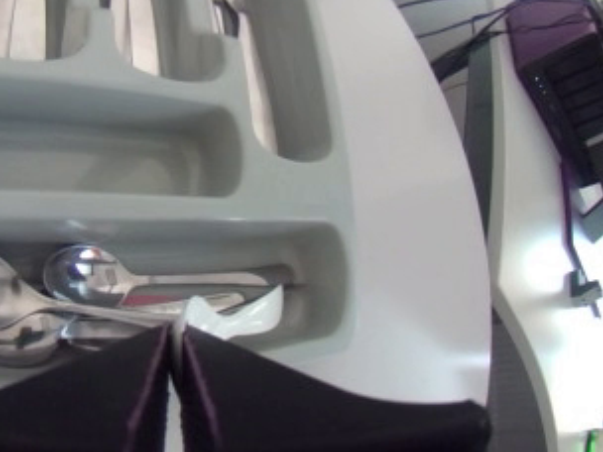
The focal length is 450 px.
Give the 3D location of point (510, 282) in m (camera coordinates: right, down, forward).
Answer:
(0.256, 0.066, 0.500)

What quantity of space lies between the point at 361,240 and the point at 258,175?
132 millimetres

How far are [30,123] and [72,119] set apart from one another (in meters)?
0.018

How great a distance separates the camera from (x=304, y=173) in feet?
0.718

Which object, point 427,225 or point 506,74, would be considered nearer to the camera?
point 427,225

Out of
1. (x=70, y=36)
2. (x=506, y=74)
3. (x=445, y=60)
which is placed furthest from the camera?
(x=445, y=60)

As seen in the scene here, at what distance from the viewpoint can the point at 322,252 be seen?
0.239 m

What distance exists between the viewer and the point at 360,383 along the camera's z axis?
0.283 m

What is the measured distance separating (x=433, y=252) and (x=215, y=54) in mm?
256

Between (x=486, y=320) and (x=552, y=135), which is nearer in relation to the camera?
(x=486, y=320)

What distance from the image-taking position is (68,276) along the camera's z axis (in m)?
0.151

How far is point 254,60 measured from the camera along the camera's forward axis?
0.268 meters

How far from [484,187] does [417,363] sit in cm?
37.2

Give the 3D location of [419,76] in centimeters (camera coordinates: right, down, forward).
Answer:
(13.0, -15.2, 44.5)

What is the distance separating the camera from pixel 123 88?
158mm

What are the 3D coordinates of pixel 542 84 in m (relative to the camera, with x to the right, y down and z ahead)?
(0.484, -0.259, 0.757)

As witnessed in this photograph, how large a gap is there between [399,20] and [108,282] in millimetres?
429

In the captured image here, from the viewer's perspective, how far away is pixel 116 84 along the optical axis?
156 millimetres

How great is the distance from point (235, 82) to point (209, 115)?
20 millimetres

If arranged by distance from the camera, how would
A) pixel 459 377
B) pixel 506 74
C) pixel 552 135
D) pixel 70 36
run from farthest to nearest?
1. pixel 552 135
2. pixel 506 74
3. pixel 459 377
4. pixel 70 36

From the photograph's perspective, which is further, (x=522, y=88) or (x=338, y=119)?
(x=522, y=88)

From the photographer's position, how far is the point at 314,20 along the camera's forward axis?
0.812 ft

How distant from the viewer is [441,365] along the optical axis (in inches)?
14.01
